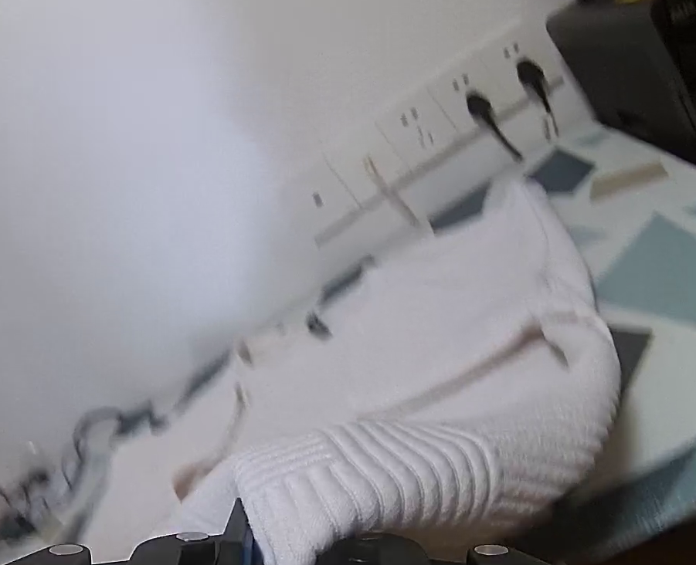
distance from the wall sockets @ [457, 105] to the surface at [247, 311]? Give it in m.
~0.445m
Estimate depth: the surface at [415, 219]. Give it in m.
~0.833m
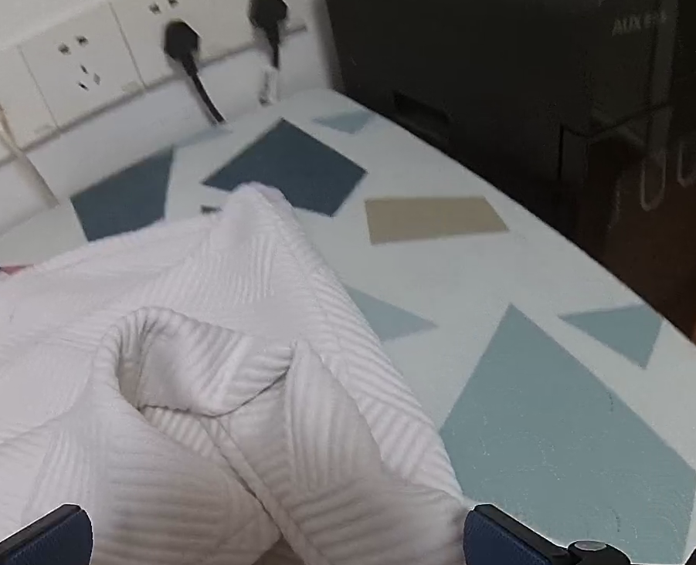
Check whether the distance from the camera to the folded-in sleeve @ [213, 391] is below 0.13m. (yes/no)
no
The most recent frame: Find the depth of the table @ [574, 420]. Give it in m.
~0.259m
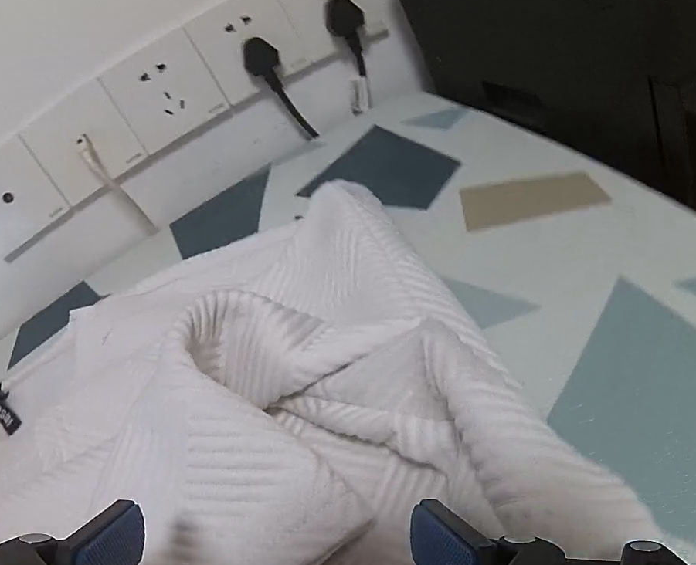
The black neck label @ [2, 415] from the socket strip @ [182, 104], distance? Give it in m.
~0.313m
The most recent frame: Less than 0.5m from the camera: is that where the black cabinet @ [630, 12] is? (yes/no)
yes
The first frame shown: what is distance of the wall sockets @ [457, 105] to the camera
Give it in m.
~0.775m
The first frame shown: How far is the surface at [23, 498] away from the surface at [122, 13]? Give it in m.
~0.882m
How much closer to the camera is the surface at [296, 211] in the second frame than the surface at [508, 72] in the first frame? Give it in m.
0.337m
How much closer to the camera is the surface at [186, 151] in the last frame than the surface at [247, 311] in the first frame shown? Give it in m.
0.376m
